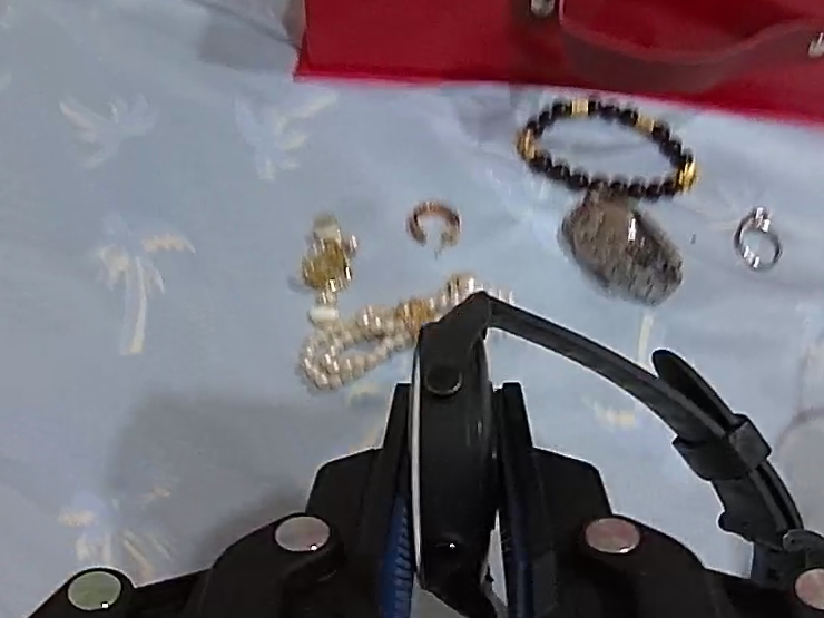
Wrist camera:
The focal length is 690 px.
When painting this scene from back to front, would the silver watch @ (619, 235) be painted after the black watch @ (452, 447)?
A: no
B: yes
A

Suppose a coordinate system puts the silver watch @ (619, 235) at a lower x than the black watch @ (452, 447). Toward which image side, left or right, does x increase?
A: right
B: left
B

Which side of the silver watch @ (619, 235) needs a block so the black watch @ (452, 447) can't slide sideways into it, left or right, from the camera's view?
A: left
B: right
A

Which side edge of the image, right or left, would the open red box @ (623, 23) reach if pushed sideways along the longest route out?
A: right
B: left
B

If a function returns true when its first argument is nearer the camera, does `check(the black watch @ (452, 447), the silver watch @ (619, 235))` return true?
A: no
B: yes
B

